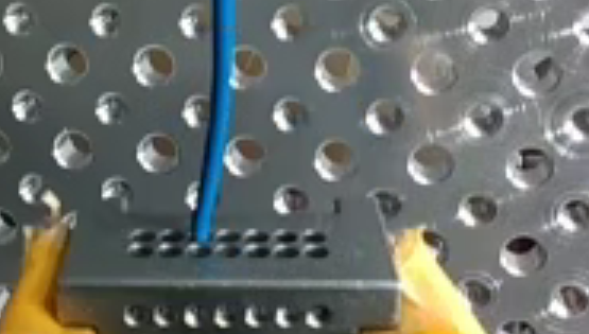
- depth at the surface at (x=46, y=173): 22 centimetres.
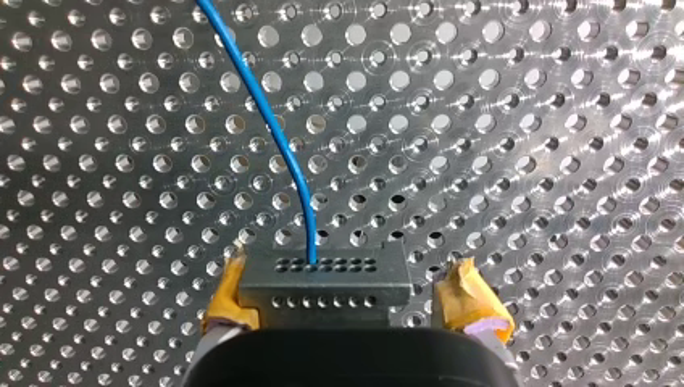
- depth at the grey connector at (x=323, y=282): 12 centimetres.
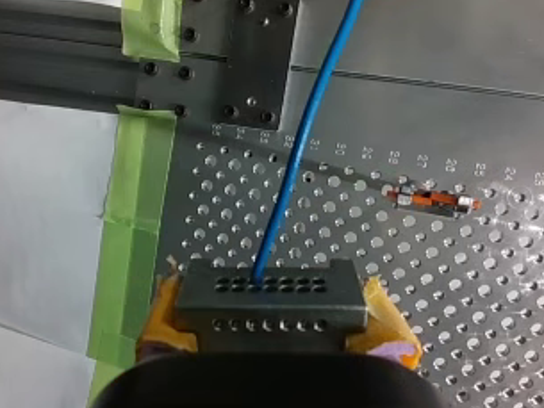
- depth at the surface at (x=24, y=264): 47 centimetres.
